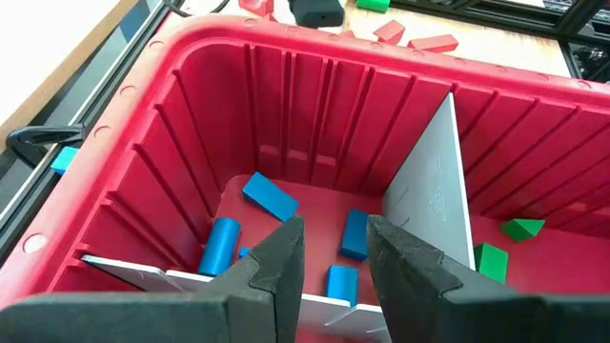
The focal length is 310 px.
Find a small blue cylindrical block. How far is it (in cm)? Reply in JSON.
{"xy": [221, 244], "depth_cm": 31.4}
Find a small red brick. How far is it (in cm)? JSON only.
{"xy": [441, 43], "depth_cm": 54.9}
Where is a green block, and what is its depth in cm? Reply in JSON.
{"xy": [521, 229], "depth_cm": 35.6}
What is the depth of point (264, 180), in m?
0.365
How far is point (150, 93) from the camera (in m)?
0.196
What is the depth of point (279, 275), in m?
0.063
